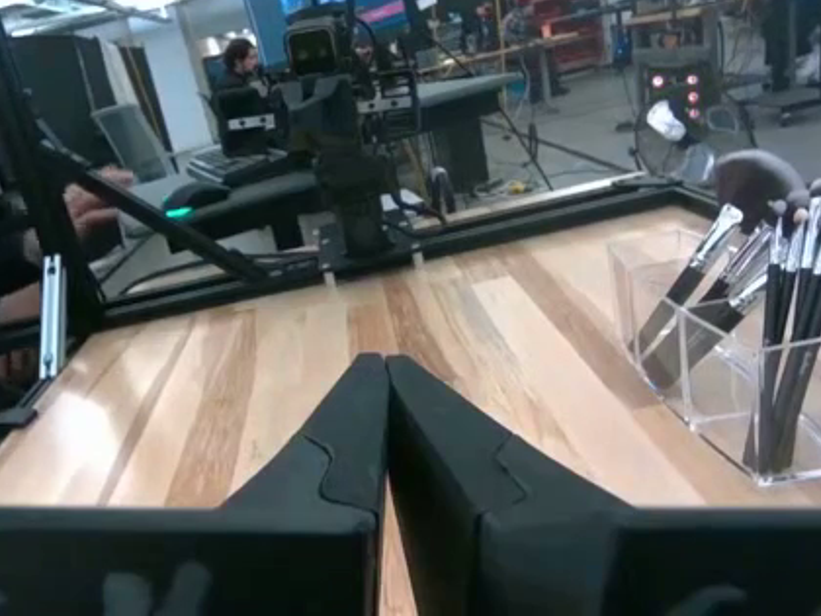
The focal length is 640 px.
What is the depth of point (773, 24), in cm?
365.0
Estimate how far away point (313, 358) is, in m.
0.58
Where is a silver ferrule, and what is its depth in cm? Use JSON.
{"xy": [726, 223], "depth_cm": 41.1}
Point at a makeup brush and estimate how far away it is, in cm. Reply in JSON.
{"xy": [800, 364], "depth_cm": 30.6}
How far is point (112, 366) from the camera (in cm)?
66.6
